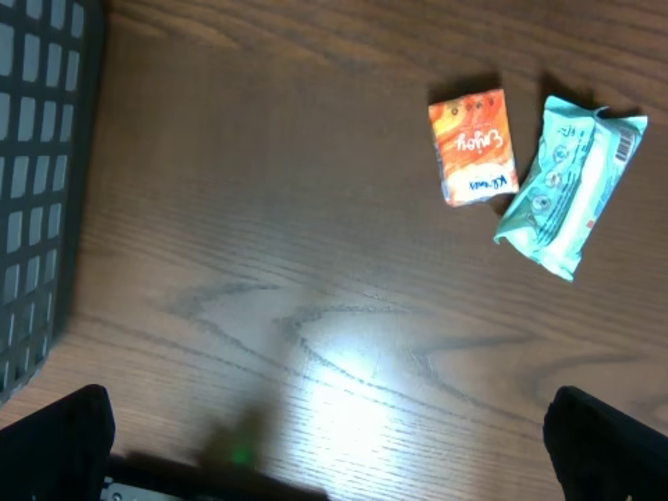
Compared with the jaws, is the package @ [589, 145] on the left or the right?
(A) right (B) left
(A)
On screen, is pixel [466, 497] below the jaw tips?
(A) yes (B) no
(A)
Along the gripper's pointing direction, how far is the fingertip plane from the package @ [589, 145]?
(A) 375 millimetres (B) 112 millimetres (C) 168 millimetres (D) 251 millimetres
(D)
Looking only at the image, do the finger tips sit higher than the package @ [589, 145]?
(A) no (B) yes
(A)
